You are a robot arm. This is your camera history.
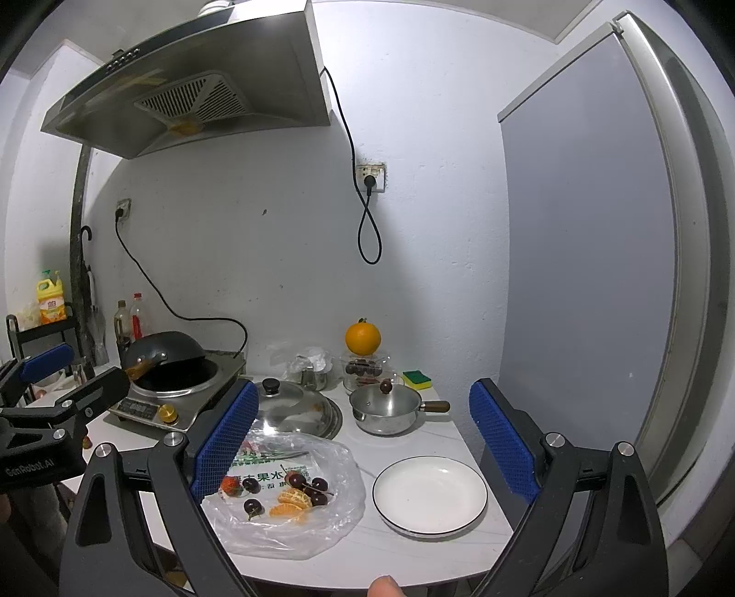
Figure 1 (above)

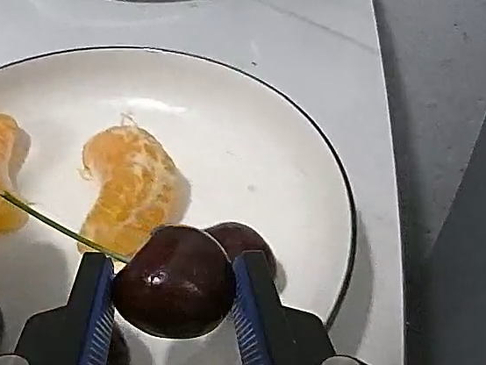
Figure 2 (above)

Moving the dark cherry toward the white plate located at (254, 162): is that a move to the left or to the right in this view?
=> right
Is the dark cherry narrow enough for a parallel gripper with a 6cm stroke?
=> yes
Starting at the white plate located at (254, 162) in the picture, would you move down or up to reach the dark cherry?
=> down
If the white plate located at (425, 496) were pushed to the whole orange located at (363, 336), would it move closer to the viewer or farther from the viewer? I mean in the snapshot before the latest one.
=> farther
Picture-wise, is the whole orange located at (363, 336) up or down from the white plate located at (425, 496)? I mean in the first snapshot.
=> up
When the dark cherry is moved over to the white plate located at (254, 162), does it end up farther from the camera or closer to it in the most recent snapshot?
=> farther
